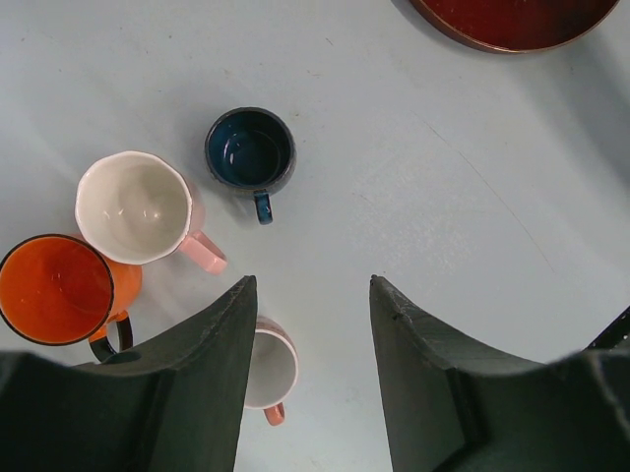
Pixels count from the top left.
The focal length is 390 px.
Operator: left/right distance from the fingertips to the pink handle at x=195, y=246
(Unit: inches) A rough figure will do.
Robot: Around 4 inches left.
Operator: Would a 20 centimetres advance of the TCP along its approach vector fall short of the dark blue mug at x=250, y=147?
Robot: Yes
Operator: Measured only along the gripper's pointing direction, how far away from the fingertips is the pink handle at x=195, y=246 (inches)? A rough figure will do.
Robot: About 4 inches, forward only.
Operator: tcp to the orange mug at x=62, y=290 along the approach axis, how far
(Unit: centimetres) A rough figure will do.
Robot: 12 centimetres forward.
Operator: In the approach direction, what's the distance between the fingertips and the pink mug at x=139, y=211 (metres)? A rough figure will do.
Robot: Still 0.18 metres.
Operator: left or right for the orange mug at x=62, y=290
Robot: I'd say left.
